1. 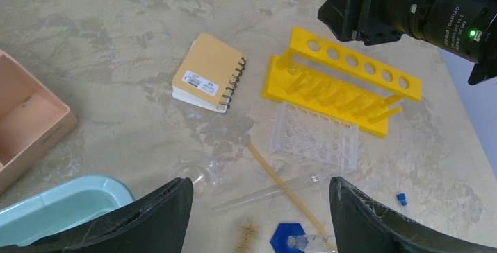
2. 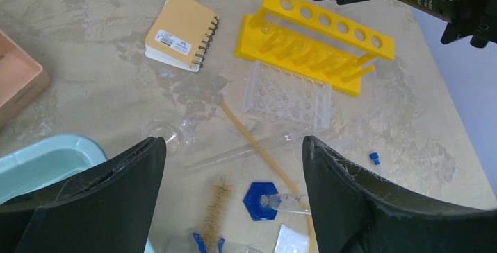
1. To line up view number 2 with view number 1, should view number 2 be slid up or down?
down
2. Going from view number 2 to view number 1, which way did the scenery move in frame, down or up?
down
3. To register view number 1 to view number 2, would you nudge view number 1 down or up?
up
